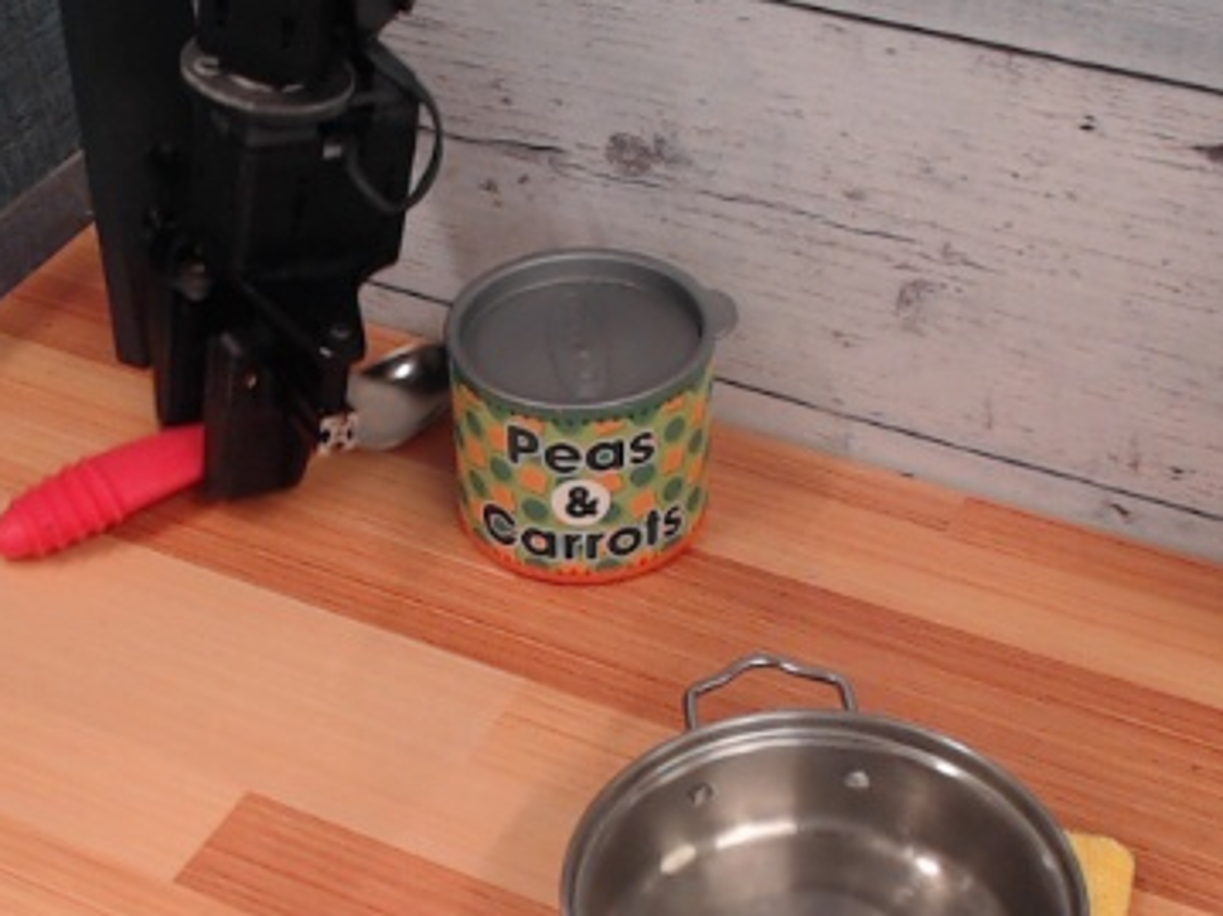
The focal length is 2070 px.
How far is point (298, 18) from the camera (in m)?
0.459
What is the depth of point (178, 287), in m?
0.524
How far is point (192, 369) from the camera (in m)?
0.543
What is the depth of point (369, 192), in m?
0.502
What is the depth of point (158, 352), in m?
0.536
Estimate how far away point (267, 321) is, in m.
0.501
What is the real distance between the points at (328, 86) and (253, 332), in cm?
6.2
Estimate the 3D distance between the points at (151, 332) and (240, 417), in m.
0.047
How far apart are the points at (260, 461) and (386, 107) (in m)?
0.096
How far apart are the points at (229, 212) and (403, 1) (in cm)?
6.5
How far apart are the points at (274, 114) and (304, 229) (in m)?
0.036
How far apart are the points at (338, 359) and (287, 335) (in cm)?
2.1
